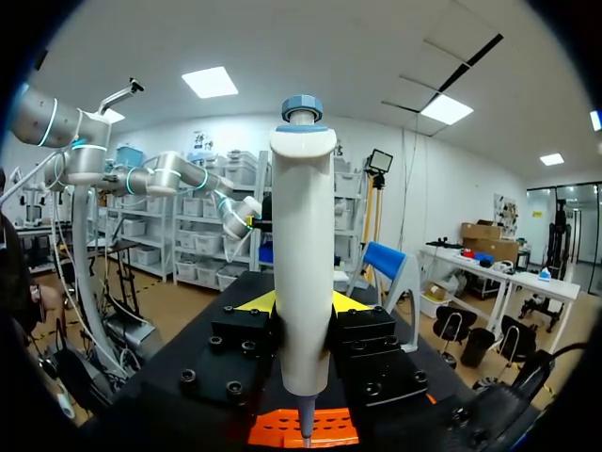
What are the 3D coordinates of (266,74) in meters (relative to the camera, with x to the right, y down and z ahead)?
(-0.435, -1.641, 1.780)

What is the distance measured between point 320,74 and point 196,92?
5.389 ft

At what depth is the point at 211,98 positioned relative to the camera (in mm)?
2215

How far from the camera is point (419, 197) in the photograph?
8.900ft

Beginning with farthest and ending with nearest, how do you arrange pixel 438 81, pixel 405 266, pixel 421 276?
pixel 421 276 → pixel 438 81 → pixel 405 266

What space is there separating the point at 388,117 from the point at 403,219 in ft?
5.081

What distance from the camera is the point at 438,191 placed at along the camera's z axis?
106.83 inches

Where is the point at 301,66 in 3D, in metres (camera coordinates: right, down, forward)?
(-0.038, -1.600, 1.618)

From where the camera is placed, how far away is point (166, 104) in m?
2.126

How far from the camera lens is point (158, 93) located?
70.75 inches

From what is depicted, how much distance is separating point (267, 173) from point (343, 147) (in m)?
1.178

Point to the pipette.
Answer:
(303, 255)

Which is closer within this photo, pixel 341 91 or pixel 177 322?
pixel 177 322

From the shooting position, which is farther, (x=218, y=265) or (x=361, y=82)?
(x=218, y=265)

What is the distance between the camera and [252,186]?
2196 mm

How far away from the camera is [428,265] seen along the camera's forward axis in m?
2.651

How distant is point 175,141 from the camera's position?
272.3 centimetres

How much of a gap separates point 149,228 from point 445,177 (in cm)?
518.2
